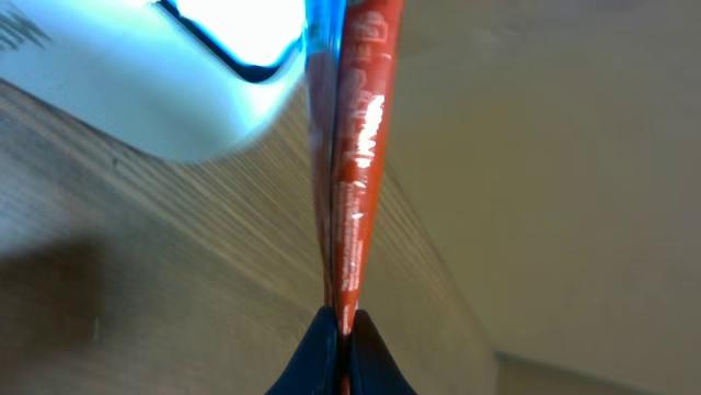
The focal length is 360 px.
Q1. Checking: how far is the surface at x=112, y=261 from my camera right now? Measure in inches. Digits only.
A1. 5.6

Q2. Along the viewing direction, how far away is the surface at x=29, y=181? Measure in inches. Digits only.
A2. 4.7

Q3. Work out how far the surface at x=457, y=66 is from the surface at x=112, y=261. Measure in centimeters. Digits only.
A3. 21.7

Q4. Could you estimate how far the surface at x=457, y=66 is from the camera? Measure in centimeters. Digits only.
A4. 22.9

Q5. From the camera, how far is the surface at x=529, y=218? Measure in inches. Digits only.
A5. 12.7

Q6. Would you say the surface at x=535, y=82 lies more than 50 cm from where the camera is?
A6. no

